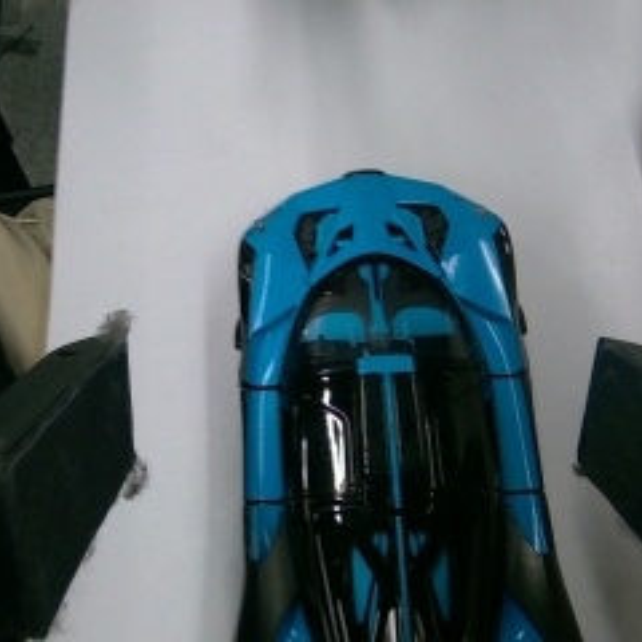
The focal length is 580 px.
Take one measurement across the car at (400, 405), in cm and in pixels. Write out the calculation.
True size ≈ 6.3 cm
Edges: (242, 405), (530, 405)
Size in the image = 530 − 242 = 288 px
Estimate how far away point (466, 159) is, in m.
0.176
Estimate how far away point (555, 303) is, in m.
0.157
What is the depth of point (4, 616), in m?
0.062
